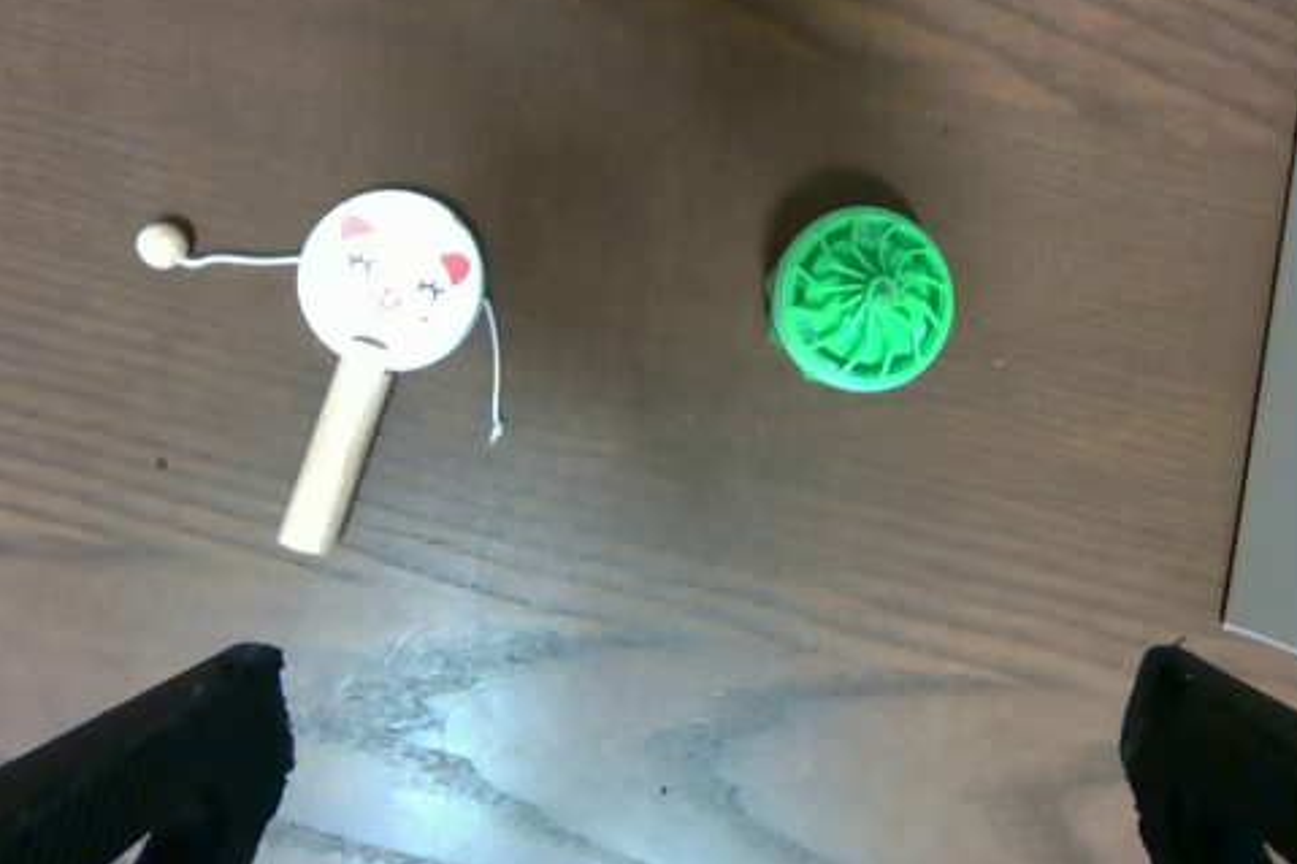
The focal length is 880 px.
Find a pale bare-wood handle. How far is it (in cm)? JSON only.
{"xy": [353, 404], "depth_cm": 24.1}
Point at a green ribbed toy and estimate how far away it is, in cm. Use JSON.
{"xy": [859, 285], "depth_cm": 24.3}
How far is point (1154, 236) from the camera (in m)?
0.284
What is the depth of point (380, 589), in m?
0.252
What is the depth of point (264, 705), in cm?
9.2
